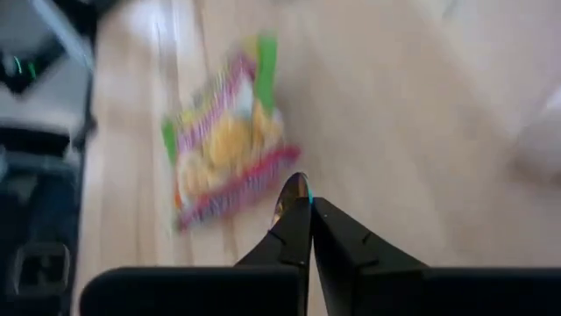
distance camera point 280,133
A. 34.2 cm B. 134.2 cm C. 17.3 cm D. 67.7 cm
C.
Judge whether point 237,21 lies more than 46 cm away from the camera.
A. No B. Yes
A.
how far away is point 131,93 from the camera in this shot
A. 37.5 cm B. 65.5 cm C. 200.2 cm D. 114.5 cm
A.
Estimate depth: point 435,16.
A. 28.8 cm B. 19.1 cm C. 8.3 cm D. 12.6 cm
B.
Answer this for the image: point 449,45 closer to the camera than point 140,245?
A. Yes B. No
A.
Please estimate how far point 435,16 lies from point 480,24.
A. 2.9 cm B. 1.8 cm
A.
